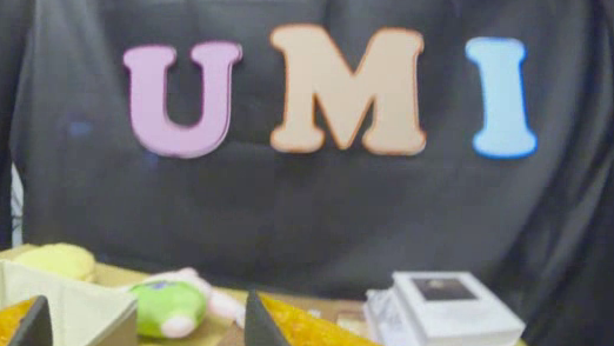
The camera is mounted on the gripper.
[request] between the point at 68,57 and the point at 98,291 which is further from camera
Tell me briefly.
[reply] The point at 68,57 is deeper.
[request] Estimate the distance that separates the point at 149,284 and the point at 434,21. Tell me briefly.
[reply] 91.5 centimetres
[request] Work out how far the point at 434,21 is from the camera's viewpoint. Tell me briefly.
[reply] I'd estimate 88.6 centimetres.
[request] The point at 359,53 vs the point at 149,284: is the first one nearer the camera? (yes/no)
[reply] no
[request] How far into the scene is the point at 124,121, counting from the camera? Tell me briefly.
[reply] The depth is 92.1 centimetres.
